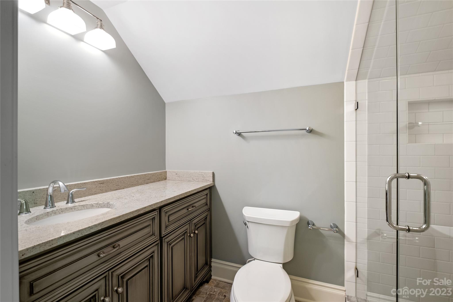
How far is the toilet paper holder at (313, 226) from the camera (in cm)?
146.9
